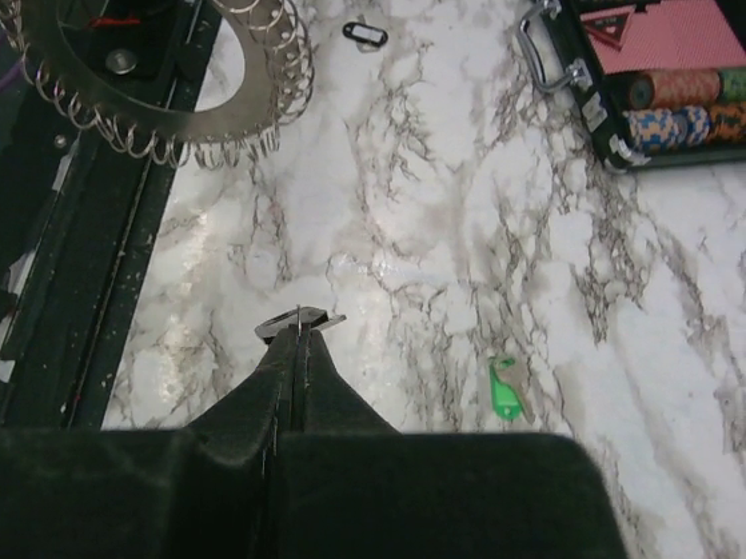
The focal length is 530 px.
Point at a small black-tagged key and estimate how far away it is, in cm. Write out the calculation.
Pixel: (355, 31)
Edge pixels: (343, 27), (386, 40)
Size in pixels = sqrt((386 - 343)^2 + (40 - 27)^2) = 45 px
Real size: about 4.7 cm
Depth = focal length * real size / size in pixels = 530 * 4.7 / 45 = 55.4 cm
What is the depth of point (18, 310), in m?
0.411
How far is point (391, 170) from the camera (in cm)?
48.3
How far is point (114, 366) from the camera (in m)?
0.403
